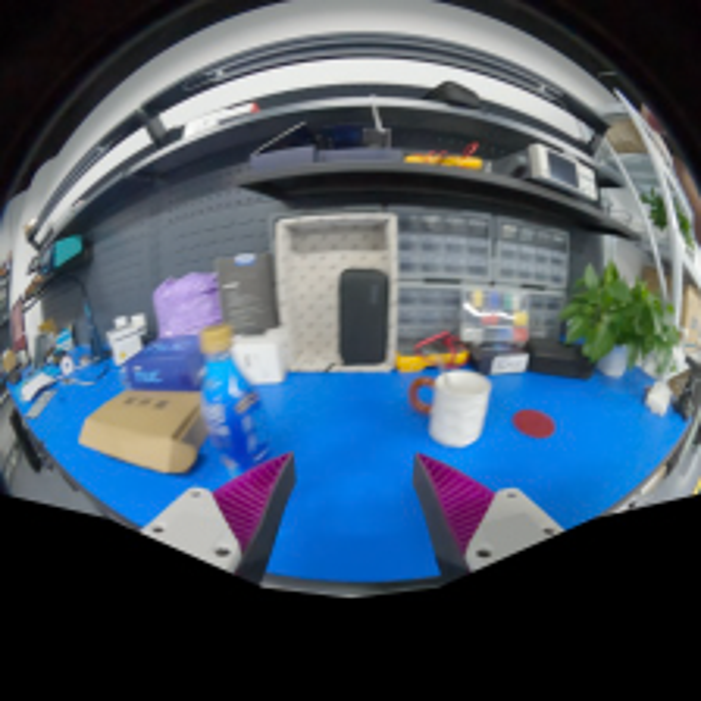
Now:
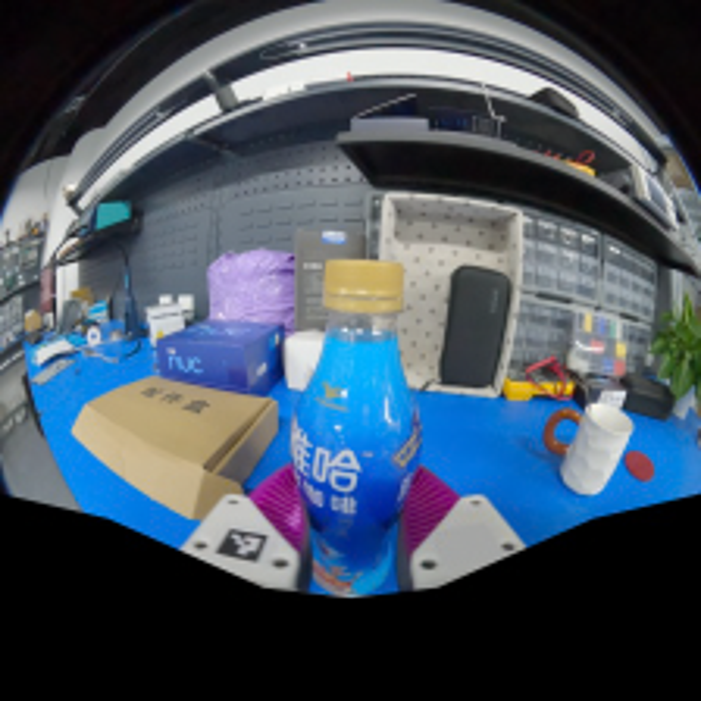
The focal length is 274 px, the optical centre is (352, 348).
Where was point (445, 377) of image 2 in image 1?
[347, 358]
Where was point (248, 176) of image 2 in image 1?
[178, 203]
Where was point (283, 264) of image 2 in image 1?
[210, 285]
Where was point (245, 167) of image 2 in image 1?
[175, 194]
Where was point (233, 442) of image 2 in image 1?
[186, 423]
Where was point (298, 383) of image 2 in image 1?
hidden
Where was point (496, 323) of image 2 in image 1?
[378, 312]
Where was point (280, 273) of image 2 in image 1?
[208, 293]
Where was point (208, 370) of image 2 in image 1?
[165, 378]
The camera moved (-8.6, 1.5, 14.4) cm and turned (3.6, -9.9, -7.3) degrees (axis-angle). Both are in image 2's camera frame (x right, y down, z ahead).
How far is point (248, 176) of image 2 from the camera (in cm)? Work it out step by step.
In image 1: (178, 203)
Lens distortion: too large to triangulate
Depth ≈ 71.1 cm
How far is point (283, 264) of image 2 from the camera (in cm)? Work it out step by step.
In image 1: (210, 285)
Lens distortion: too large to triangulate
Depth ≈ 52.9 cm
